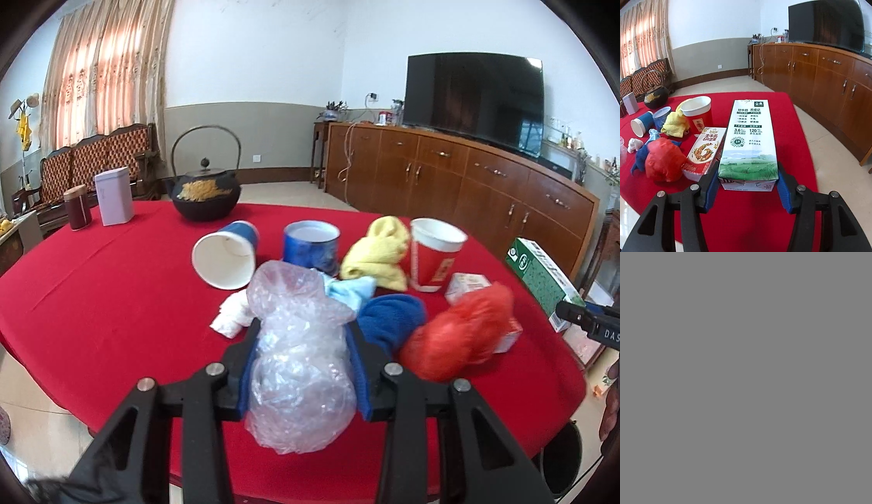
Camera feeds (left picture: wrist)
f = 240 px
Input: What is the Euclidean distance between the red paper cup at 434,256 and the yellow cloth at 378,252?
Output: 7.1 centimetres
Input: Kindly provide the distance between the spot at 240,112 and the red plastic bag at 461,330.
Output: 270.6 centimetres
Input: How big is the depth gap between the spot at 240,112 and the yellow cloth at 378,252?
Output: 184.2 centimetres
Input: the depth at the red paper cup at 434,256?
Output: 24.9 centimetres
Input: What's the distance between the tipped blue paper cup at 229,254 and the spot at 394,81?
Output: 243.6 centimetres
Input: Seen from the camera, which is farther off, the tipped blue paper cup at 229,254 or the red plastic bag at 461,330?
Output: the tipped blue paper cup
Input: How far does the spot at 171,87 sit from the spot at 247,360?
Output: 282.1 centimetres
